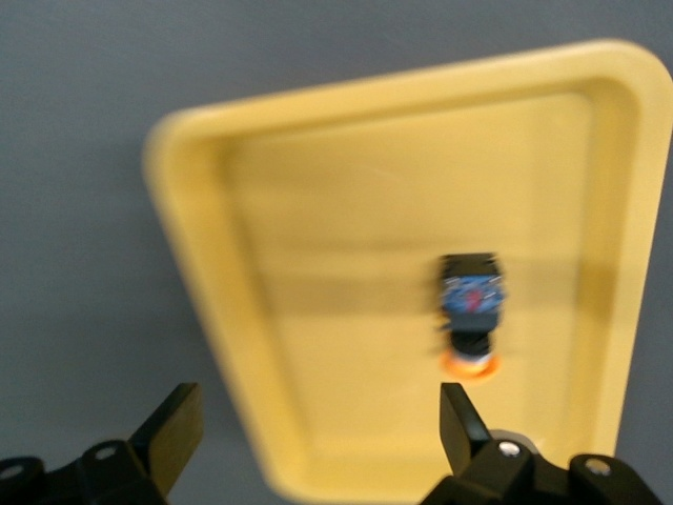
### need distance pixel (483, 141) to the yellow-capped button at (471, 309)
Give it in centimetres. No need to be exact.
I'd say 10 cm.

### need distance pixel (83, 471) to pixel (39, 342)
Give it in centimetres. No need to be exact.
I'd say 33 cm.

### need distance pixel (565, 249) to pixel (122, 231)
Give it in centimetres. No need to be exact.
I'd say 30 cm.

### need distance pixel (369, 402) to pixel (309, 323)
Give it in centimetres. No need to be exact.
I'd say 9 cm.

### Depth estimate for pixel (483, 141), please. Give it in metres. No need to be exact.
It's about 0.23 m away.

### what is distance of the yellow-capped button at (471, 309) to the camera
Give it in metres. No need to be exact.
Roughly 0.25 m from the viewpoint.

